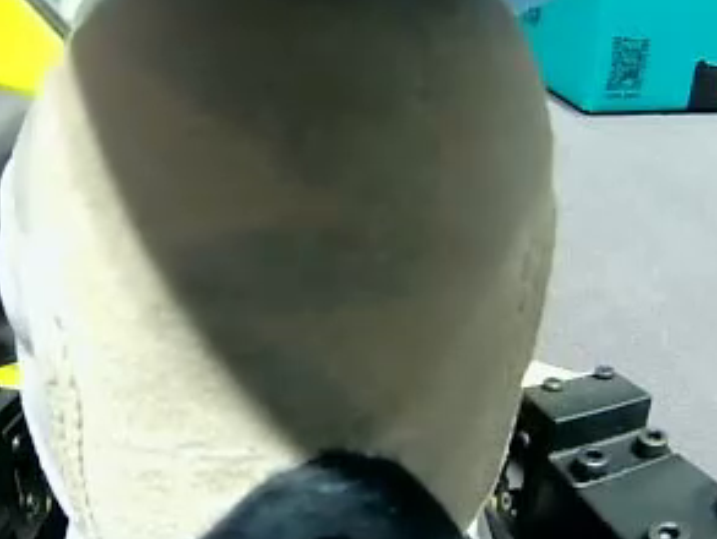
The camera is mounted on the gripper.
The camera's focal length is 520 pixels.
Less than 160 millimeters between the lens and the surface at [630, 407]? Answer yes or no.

Yes

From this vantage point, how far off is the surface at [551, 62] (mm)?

386 millimeters

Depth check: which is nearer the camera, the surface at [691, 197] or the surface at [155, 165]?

The surface at [155, 165]

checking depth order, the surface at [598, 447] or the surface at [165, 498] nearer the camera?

The surface at [165, 498]

